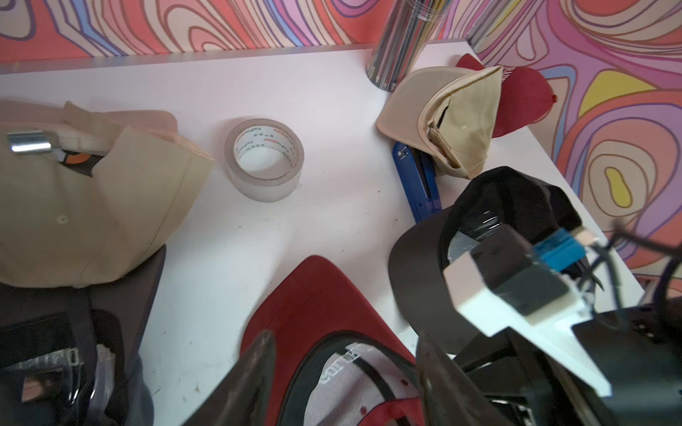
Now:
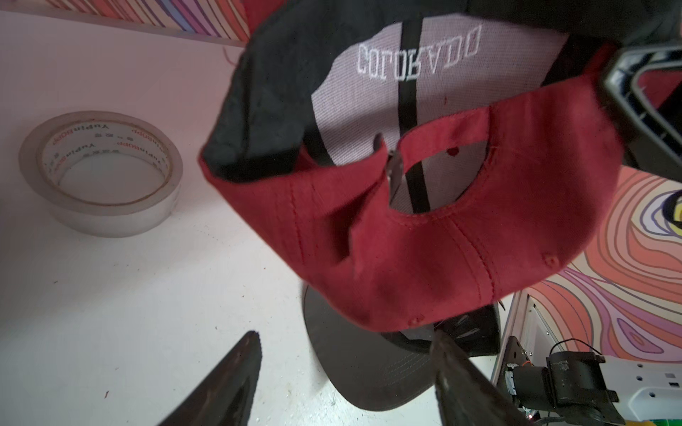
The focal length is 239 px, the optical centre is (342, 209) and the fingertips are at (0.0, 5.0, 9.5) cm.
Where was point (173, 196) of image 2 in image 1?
[298, 175]
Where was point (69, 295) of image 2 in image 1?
[246, 235]
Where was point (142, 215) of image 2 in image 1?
[281, 187]
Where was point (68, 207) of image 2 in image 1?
[245, 179]
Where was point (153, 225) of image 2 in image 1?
[286, 195]
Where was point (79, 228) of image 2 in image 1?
[248, 195]
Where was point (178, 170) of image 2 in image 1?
[301, 156]
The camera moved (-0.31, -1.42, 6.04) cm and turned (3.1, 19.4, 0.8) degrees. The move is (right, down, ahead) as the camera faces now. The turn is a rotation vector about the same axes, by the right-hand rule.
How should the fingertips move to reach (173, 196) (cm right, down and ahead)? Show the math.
In image 1: (298, 175)
Lens distortion: small
Without the rotation = (298, 175) rotated by (-3.1, -19.4, -0.8) degrees = (205, 186)
Shift in x = 205 − 173 = 32 px
Pixels from centre = 205 − 342 = -137 px
Depth = (focal length × move right − pixels from centre × move ahead) / shift = (239 × (-0.31) − (-137) × 6.04) / 32 = (-74.09 − (-827.48)) / 32 = 753.39 / 32 = 23.5 cm
Right of the camera ≈ -16.6 cm
Down from the camera ≈ -1.1 cm
From the fingertips = (right, down, depth) − fingertips = (-16.6, -1.1, 23.5) − (0.0, 5.0, 9.5) = (-16.6, -6.1, 14.0) cm
Between the fingers? no
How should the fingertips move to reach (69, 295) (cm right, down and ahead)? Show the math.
In image 1: (246, 235)
Lens distortion: small
Without the rotation = (246, 235) rotated by (-3.1, -19.4, -0.8) degrees = (131, 258)
Shift in x = 131 − 69 = 62 px
Pixels from centre = 131 − 342 = -211 px
Depth = (focal length × move right − pixels from centre × move ahead) / shift = (239 × (-0.31) − (-211) × 6.04) / 62 = (-74.09 − (-1274.44)) / 62 = 1200.35 / 62 = 19.4 cm
Right of the camera ≈ -22.2 cm
Down from the camera ≈ 6.6 cm
From the fingertips = (right, down, depth) − fingertips = (-22.2, 6.6, 19.4) − (0.0, 5.0, 9.5) = (-22.2, 1.6, 9.9) cm
Between the fingers? no
